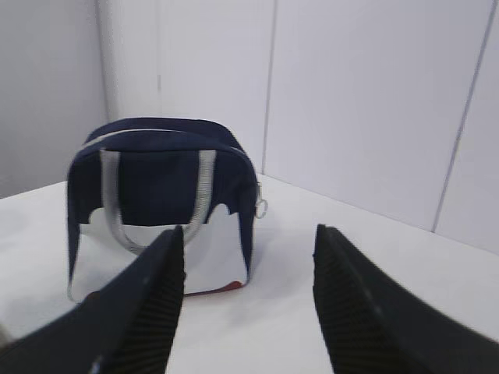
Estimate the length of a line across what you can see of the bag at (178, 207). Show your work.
True size ~ 23.7 cm
Endpoints: (68, 208), (255, 207)
Size in pixels = sqrt((255 - 68)**2 + (208 - 207)**2) = 187 px
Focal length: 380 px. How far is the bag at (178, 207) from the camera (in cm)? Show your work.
Depth = focal length * true size / size in pixels = 380 * 23.7 / 187 = 48.2 cm
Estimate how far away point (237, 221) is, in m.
0.508
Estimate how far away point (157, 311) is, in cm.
9.0
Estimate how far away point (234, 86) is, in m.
0.949
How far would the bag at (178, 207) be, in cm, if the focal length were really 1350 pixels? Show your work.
Depth = focal length * true size / size in pixels = 1350 * 23.7 / 187 = 171.1 cm
